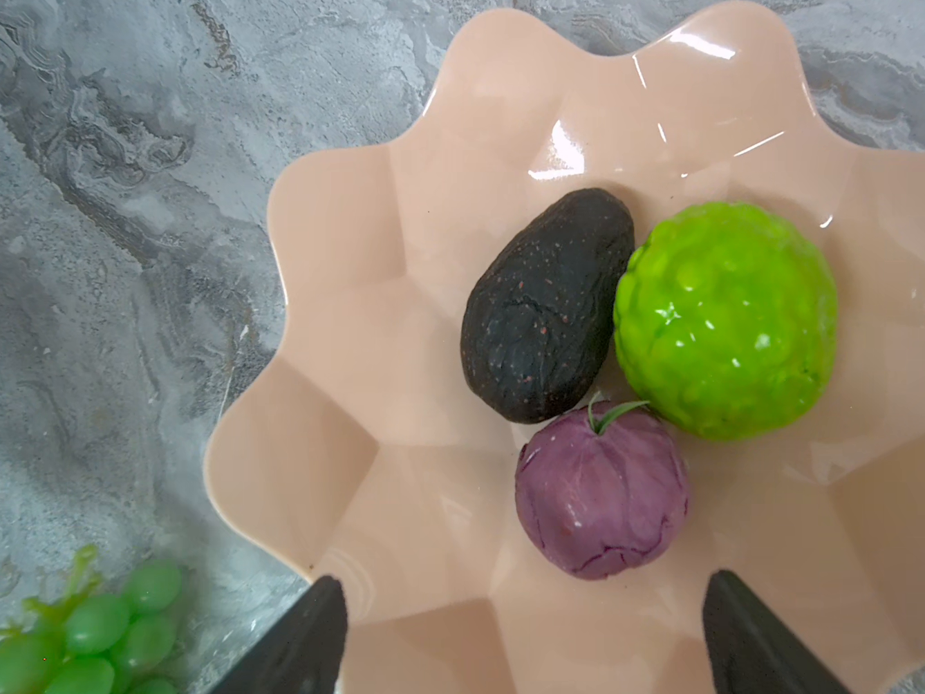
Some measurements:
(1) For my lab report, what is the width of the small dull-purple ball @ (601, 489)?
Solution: 55 millimetres.
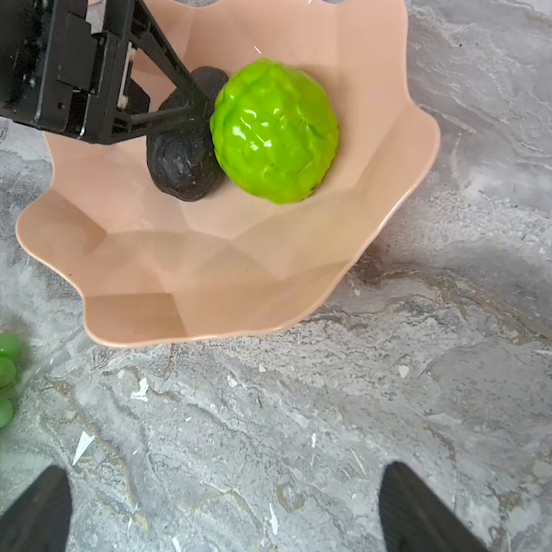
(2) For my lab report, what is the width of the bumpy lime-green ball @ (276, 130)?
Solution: 75 millimetres.
